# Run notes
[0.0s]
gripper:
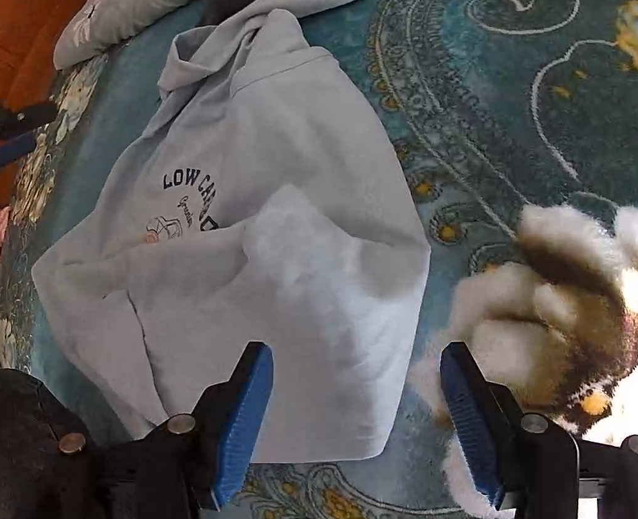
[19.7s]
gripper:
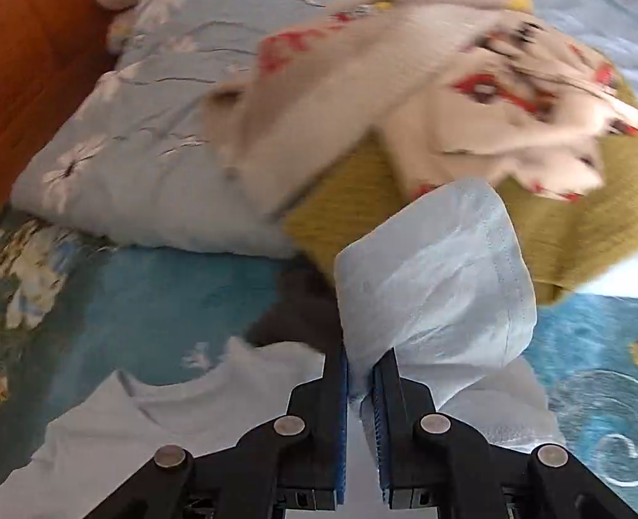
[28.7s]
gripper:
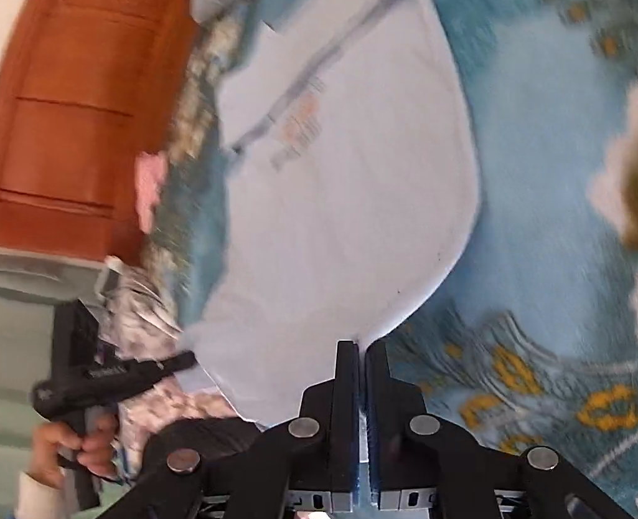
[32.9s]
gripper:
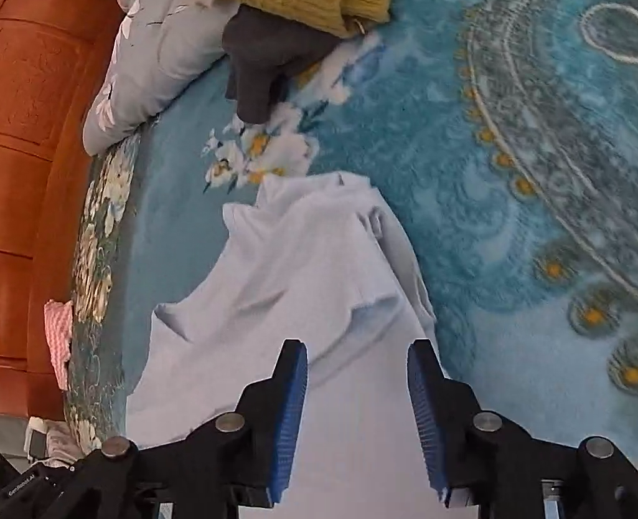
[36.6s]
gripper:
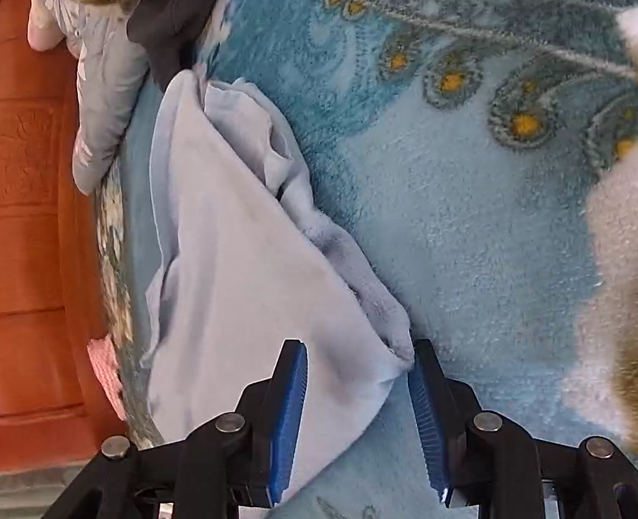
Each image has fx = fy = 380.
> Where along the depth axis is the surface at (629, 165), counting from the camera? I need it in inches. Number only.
2.4
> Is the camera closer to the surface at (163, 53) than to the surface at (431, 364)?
no
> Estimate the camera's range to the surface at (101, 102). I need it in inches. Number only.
18.6
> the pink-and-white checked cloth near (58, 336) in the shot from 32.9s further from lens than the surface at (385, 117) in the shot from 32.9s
yes
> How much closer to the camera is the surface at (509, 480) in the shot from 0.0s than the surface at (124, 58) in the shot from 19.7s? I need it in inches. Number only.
22.6
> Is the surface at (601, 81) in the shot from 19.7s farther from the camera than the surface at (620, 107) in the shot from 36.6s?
yes
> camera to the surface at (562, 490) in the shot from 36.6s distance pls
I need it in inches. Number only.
2.3
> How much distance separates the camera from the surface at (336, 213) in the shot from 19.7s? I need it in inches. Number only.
9.7
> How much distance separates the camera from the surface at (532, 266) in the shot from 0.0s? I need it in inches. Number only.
5.8
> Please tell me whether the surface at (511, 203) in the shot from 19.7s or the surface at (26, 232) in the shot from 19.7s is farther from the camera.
surface at (26, 232) in the shot from 19.7s
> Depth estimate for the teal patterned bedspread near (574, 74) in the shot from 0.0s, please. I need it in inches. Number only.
6.0
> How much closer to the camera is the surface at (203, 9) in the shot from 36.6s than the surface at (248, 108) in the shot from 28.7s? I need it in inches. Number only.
6.9
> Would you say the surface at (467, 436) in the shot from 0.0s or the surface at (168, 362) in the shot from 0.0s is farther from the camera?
surface at (168, 362) in the shot from 0.0s
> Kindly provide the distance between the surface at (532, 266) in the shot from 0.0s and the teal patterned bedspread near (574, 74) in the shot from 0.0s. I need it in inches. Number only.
4.3
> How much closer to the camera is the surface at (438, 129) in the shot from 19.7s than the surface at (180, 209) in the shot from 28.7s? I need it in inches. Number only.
19.4
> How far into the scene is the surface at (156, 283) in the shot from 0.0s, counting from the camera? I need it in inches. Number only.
10.6
